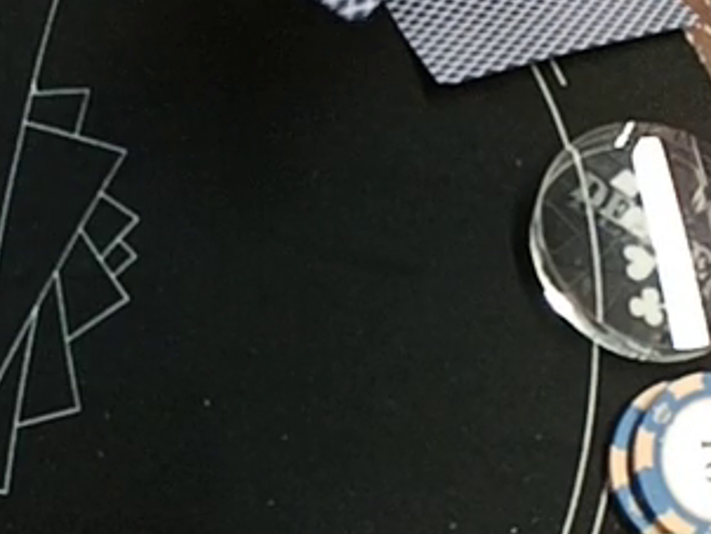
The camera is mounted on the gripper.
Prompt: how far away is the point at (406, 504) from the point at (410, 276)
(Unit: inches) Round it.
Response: ~2 in.

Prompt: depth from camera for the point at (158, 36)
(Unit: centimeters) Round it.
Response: ~22 cm.

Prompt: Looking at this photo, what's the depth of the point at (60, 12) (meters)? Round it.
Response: ~0.22 m.

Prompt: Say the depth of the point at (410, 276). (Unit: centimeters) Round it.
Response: ~18 cm.

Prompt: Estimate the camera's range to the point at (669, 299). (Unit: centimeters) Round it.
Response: ~17 cm.

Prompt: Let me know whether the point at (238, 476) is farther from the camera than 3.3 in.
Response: Yes.

